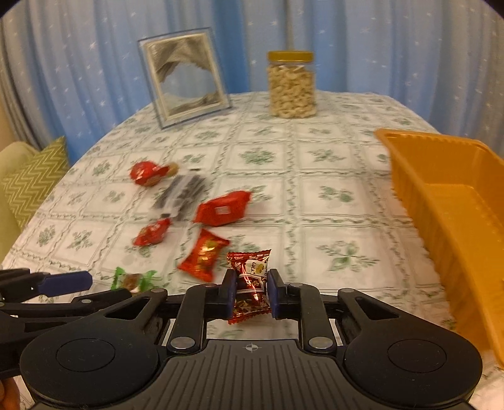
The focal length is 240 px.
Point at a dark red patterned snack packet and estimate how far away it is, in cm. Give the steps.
Location: (251, 265)
Endpoints: (248, 252), (250, 317)
Span in the image = √((250 - 248)² + (317 - 252)²) = 65 px
Physical span ≈ 4.0 cm
Depth = focal length · physical span / span in the image = 240 · 4.0 / 65 = 14.8 cm
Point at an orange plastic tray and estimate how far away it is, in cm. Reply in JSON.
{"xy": [449, 181], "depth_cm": 23.8}
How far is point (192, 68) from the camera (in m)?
0.425
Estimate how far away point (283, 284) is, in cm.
10.6
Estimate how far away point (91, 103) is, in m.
0.776
